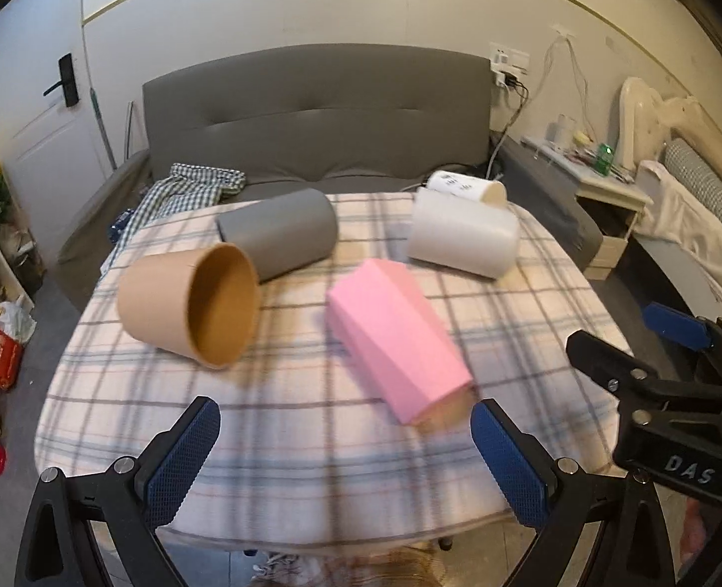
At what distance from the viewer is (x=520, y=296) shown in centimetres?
27.7

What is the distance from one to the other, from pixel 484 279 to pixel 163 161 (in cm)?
105.8

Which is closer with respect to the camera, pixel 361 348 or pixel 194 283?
pixel 361 348

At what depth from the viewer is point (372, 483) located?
15.6 centimetres

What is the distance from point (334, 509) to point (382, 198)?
1.205ft

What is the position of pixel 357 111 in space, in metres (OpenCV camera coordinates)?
(-0.003, -0.553, 0.818)

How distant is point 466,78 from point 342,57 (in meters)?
0.389

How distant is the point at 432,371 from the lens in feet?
0.523

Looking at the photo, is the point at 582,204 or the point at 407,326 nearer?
the point at 407,326

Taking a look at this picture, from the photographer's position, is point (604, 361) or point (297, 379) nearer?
point (604, 361)

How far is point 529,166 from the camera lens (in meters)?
0.747

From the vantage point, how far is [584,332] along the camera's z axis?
0.376 ft

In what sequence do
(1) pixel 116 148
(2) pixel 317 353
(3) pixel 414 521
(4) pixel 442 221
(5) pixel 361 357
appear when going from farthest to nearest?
(1) pixel 116 148 → (4) pixel 442 221 → (2) pixel 317 353 → (5) pixel 361 357 → (3) pixel 414 521

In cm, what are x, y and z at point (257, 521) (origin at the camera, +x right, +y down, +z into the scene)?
(-5.8, 13.0, 13.4)

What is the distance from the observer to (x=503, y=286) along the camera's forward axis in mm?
288

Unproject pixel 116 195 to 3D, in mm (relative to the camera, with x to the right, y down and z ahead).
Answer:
(-753, -324, 700)

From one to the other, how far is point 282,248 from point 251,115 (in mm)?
792

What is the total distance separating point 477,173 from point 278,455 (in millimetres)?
1012

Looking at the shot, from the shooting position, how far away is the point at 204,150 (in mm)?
830

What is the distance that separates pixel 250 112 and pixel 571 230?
94.2cm

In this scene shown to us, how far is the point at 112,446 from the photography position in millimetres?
150

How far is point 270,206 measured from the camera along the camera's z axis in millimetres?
255

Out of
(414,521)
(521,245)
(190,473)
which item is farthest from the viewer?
(521,245)
